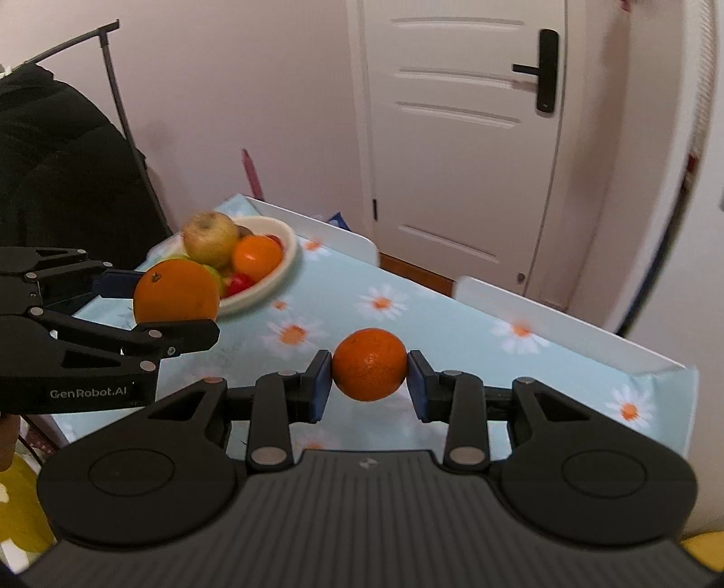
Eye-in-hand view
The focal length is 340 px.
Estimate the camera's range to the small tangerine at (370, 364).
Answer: Estimated at 0.128 m.
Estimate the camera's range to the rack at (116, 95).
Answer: Estimated at 0.452 m.
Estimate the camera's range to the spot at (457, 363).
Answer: Estimated at 0.300 m.
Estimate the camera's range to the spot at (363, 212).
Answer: Estimated at 1.616 m.
